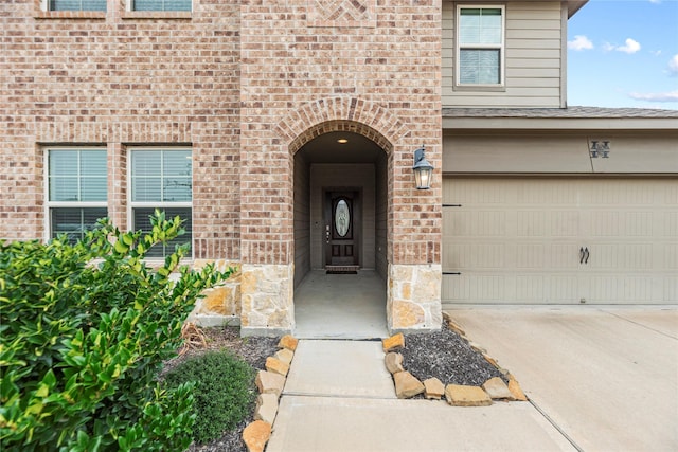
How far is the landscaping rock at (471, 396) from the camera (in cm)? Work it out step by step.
Edges: (444, 394), (491, 398)
True span ≈ 37.5 cm
Span in the image = √((491 − 444)² + (398 − 394)²) = 47 px
Focal length ≈ 310 px
Distance = focal length × true span / span in the image = 310 × 37.5 / 47 = 247.3 cm
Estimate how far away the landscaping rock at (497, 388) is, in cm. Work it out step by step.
Edges: (482, 385), (513, 398)
True span ≈ 27.8 cm
Span in the image = √((513 − 482)² + (398 − 385)²) = 34 px
Distance = focal length × true span / span in the image = 310 × 27.8 / 34 = 253.5 cm
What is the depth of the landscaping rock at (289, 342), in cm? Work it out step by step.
Edges: (279, 340), (297, 344)
True span ≈ 19.8 cm
Span in the image = √((297 − 279)² + (344 − 340)²) = 18 px
Distance = focal length × true span / span in the image = 310 × 19.8 / 18 = 341.0 cm
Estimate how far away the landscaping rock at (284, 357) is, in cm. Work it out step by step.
Edges: (275, 352), (292, 360)
True span ≈ 17.9 cm
Span in the image = √((292 − 275)² + (360 − 352)²) = 19 px
Distance = focal length × true span / span in the image = 310 × 17.9 / 19 = 292.1 cm
